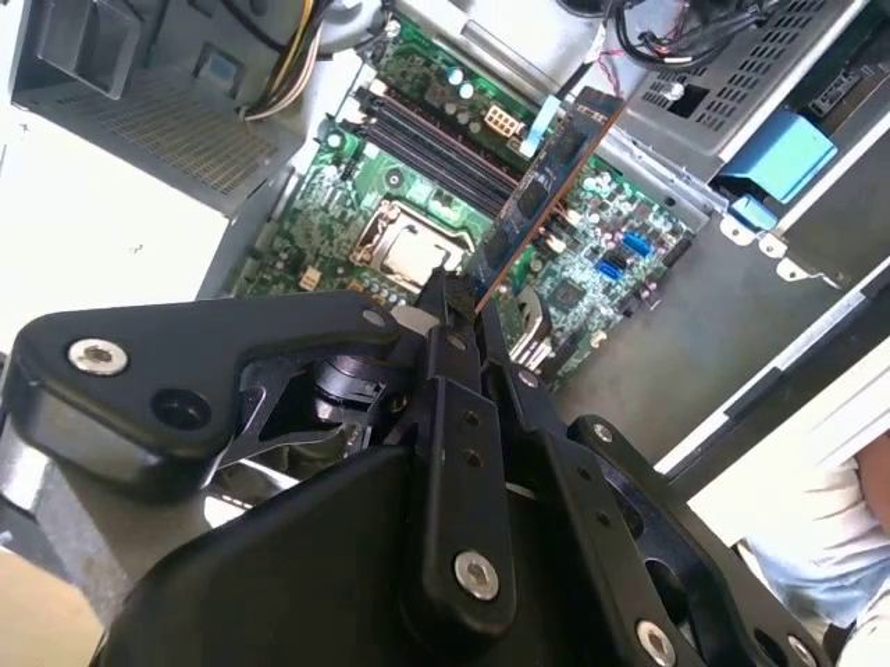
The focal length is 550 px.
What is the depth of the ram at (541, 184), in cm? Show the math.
True size ≈ 5.9 cm
Edges: (474, 279), (606, 94)
Size in the image = √((606 − 474)² + (279 − 94)²) = 227 px
Depth = focal length × true size ÷ size in the image = 550 × 5.9 ÷ 227 = 14.3 cm
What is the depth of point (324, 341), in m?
0.10
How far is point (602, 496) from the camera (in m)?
0.09
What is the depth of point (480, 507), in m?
0.07
